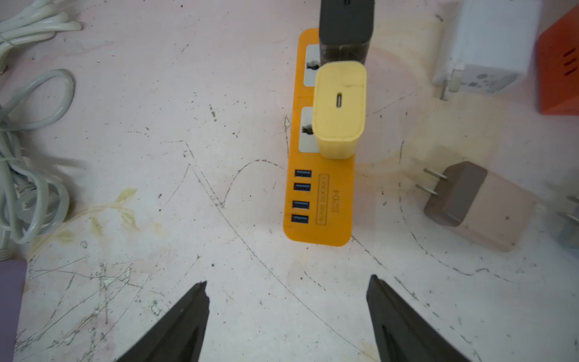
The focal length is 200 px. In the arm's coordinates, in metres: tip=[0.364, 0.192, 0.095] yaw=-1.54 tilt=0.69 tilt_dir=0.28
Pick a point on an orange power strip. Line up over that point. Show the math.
Orange power strip: at (320, 179)
Spot straight below the gripper: (306, 261)
Offset right in the image ≈ 0.015 m
Offset up in the image ≈ 0.060 m
Image right, in the arm's axes = (cos(yaw), sin(yaw)) = (cos(-1.54), sin(-1.54)) = (0.031, -1.000)
Image up, in the arm's axes = (-sin(yaw), cos(yaw)) = (1.000, 0.031)
Move = offset right * image right + offset up * image up = 0.015 * (0.031, -1.000) + 0.060 * (1.000, 0.031) = (0.060, -0.013) m
Target = tip + move = (0.364, 0.192) + (0.060, -0.013) = (0.424, 0.179) m
Length of the move = sqrt(0.060^2 + (-0.013)^2) = 0.061 m
Lined up before the move (within 0.02 m)? 0.061 >= 0.02, so no
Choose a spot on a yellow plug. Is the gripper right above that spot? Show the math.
Yellow plug: at (338, 121)
Spot straight below the gripper: (306, 261)
Offset right in the image ≈ 0.026 m
Offset up in the image ≈ 0.079 m
Image right, in the arm's axes = (cos(yaw), sin(yaw)) = (cos(-1.54), sin(-1.54)) = (0.031, -1.000)
Image up, in the arm's axes = (-sin(yaw), cos(yaw)) = (1.000, 0.031)
Move = offset right * image right + offset up * image up = 0.026 * (0.031, -1.000) + 0.079 * (1.000, 0.031) = (0.080, -0.024) m
Target = tip + move = (0.364, 0.192) + (0.080, -0.024) = (0.444, 0.168) m
Length of the move = sqrt(0.080^2 + (-0.024)^2) = 0.084 m
Lined up (within 0.02 m)? 0.084 >= 0.02, so no
